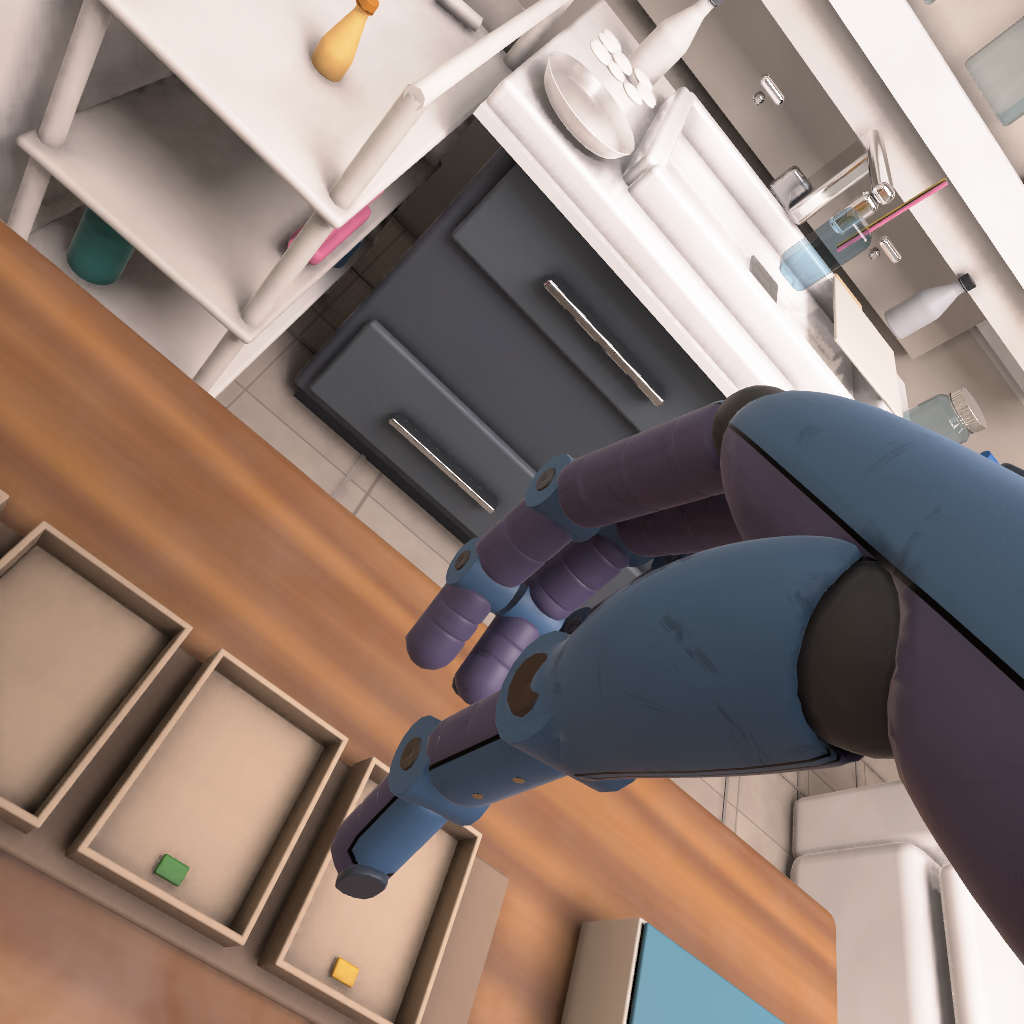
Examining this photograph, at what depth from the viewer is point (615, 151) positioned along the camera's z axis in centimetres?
96.9

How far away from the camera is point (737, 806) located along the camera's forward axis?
6.134ft

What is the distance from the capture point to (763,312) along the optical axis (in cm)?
109.1

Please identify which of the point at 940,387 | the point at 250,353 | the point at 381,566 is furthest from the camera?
the point at 940,387

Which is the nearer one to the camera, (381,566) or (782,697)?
(782,697)

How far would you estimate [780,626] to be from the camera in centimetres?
8.4

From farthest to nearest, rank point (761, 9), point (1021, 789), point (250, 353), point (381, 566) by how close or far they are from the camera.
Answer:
point (761, 9), point (250, 353), point (381, 566), point (1021, 789)

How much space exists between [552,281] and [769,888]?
2.684 feet

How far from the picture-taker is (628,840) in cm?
48.7

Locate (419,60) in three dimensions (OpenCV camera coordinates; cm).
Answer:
(-12.8, -62.3, 104.0)

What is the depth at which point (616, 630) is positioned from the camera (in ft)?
0.34

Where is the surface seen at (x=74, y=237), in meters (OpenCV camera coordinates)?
(-0.594, -0.372, 1.023)

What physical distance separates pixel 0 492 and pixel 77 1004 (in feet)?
0.64

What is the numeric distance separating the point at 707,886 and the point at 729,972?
2.04 inches

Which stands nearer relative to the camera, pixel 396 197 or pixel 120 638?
pixel 120 638

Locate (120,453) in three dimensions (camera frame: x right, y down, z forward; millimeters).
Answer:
(-192, -29, 369)

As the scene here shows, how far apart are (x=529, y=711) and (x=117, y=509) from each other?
0.30 m

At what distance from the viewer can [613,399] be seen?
4.003 feet

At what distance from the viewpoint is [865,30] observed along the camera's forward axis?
4.071ft

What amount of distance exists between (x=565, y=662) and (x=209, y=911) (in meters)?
0.27

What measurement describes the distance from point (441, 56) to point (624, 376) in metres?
0.53

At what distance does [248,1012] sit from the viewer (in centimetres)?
30.7

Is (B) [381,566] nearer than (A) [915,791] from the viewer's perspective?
No
